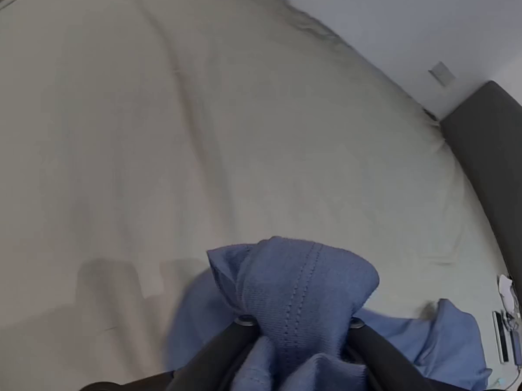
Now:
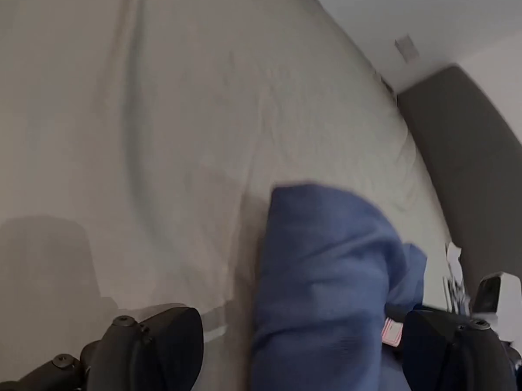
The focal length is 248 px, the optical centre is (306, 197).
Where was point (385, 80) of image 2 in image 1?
[427, 110]
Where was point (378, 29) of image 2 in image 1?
[412, 62]
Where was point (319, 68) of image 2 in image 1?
[362, 149]
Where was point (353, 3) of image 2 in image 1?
[383, 41]
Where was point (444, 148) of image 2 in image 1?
[492, 172]
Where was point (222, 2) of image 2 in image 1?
[272, 123]
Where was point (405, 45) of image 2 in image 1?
[439, 71]
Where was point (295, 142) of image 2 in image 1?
[349, 249]
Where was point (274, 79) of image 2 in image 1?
[328, 192]
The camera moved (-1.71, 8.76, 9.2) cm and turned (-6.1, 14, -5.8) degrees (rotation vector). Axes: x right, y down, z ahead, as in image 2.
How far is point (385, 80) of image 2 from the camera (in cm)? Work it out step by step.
In image 1: (427, 110)
Lens distortion: too large to triangulate
Estimated depth ≈ 145.1 cm
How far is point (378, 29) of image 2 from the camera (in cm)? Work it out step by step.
In image 1: (412, 62)
Lens distortion: too large to triangulate
Estimated depth ≈ 116.9 cm
